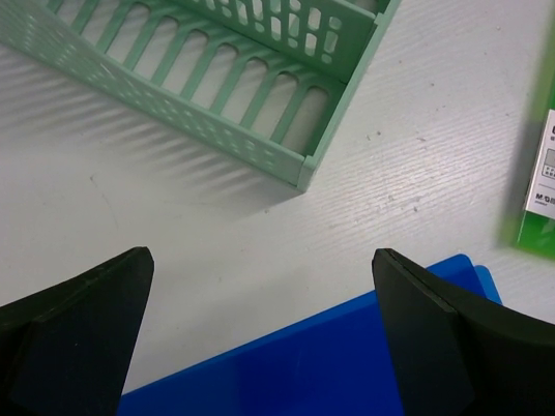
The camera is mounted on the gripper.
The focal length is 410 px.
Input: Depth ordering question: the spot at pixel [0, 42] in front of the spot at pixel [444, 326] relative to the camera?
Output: no
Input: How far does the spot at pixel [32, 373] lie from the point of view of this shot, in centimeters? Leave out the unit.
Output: 7.8
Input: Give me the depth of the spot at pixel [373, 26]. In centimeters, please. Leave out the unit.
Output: 19.5
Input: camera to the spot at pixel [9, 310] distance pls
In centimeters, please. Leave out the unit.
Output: 8.7
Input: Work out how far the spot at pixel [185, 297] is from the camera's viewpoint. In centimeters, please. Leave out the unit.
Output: 26.7
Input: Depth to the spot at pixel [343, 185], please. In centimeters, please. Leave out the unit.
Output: 27.3
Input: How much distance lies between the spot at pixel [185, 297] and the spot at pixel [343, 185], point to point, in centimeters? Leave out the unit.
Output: 12.9
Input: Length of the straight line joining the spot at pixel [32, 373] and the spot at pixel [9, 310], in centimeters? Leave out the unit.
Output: 1.6
